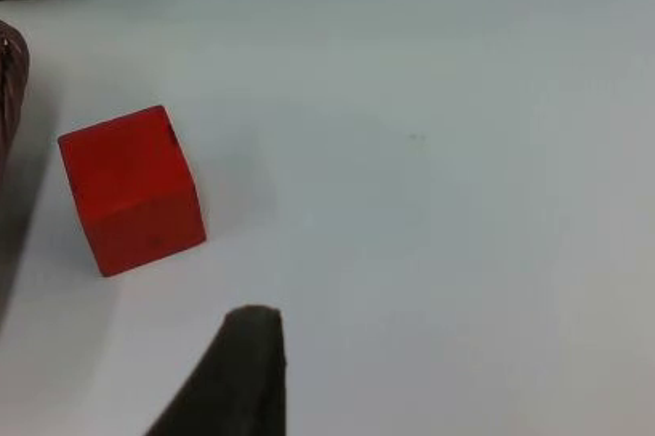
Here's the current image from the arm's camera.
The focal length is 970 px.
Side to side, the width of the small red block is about five centimetres.
